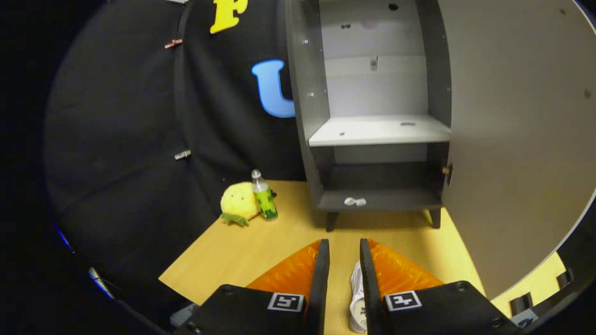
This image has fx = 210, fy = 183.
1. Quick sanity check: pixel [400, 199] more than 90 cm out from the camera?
no
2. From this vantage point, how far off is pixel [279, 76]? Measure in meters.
0.745 m
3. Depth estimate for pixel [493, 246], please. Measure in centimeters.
17.4 cm
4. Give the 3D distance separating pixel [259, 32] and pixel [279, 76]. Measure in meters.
0.262 m
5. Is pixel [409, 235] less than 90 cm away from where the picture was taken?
yes
